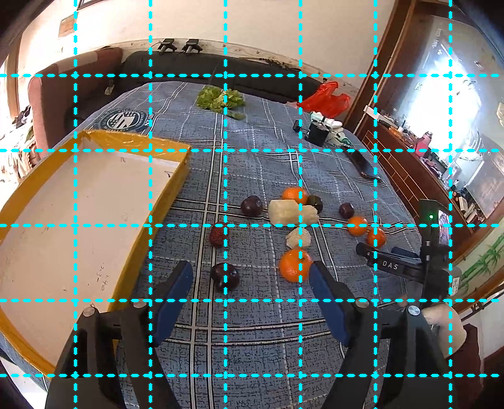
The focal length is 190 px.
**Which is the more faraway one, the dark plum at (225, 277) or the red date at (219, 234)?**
The red date.

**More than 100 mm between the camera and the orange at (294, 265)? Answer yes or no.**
Yes.

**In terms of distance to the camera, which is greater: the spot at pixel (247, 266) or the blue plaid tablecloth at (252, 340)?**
The spot at pixel (247, 266).

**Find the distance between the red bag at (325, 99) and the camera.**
~1044 mm.

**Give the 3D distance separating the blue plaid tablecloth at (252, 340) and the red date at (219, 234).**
~116 mm.

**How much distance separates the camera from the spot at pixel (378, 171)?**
~488 mm.

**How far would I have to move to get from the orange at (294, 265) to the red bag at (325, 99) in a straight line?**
~1239 mm.

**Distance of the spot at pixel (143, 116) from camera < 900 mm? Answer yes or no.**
Yes.

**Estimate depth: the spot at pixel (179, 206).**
~235 mm.

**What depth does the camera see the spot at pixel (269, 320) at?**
~167 mm.

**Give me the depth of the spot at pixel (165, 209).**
~199 mm.

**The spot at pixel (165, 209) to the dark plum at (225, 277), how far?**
~97 mm.

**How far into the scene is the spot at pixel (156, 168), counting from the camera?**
~267 mm.

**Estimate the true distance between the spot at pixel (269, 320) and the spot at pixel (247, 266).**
~64 mm.

